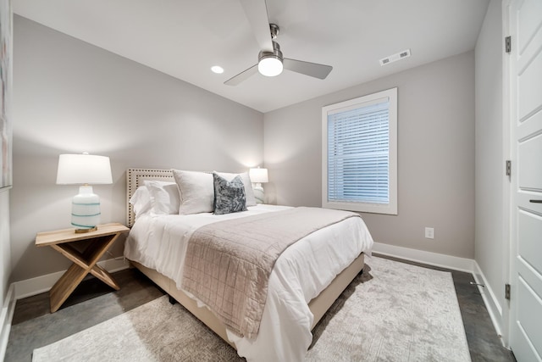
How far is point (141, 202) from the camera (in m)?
2.244
